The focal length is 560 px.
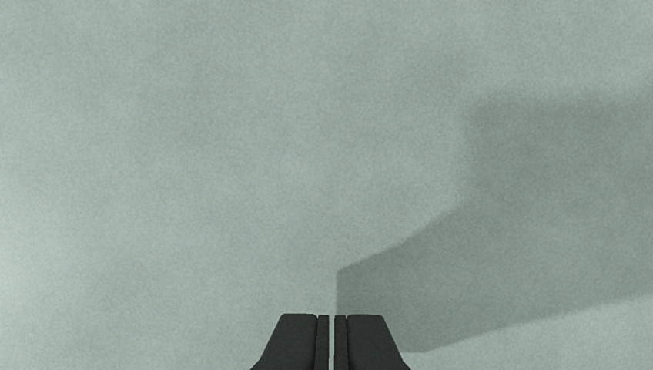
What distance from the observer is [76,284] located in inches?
5.22

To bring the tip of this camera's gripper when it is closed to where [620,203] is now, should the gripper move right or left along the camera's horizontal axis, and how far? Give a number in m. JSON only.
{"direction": "right", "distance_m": 0.066}

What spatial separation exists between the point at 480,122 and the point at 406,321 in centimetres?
5.0

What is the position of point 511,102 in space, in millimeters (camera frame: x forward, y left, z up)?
(125, -41, 18)

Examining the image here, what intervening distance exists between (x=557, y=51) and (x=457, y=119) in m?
0.026

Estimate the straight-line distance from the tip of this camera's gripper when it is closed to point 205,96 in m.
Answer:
0.063

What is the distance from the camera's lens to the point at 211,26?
0.123 meters

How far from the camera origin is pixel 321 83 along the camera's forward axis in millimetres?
125

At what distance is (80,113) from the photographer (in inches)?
4.96

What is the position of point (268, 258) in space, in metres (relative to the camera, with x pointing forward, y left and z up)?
(0.131, 0.014, -0.017)

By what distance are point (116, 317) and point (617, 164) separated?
121 millimetres

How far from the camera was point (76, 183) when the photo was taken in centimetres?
12.9

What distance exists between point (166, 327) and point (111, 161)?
0.041m

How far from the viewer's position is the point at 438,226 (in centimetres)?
13.0

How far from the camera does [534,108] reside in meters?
0.125

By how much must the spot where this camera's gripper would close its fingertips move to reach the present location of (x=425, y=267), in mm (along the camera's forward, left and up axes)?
(12, -22, 18)

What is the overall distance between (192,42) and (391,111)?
0.046 meters

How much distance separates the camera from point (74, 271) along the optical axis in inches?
5.19

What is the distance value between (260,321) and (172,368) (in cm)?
2.5

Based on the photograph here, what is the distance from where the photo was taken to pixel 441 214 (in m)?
0.129

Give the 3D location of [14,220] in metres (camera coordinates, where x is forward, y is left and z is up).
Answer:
(0.130, 0.072, -0.008)
